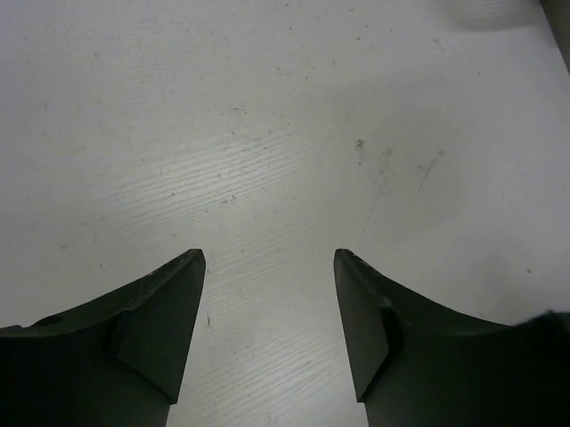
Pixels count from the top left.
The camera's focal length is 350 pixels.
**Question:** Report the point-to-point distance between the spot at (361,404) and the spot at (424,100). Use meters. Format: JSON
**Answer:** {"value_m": 0.333}

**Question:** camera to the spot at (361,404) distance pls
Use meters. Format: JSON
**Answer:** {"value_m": 0.105}

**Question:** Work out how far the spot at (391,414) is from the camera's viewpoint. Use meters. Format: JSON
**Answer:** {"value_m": 0.082}

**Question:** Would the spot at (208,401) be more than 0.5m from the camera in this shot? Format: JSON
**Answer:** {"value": false}

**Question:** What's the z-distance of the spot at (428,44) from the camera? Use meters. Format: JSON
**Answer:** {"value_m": 0.373}

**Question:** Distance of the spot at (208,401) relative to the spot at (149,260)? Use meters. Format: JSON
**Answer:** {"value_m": 0.105}

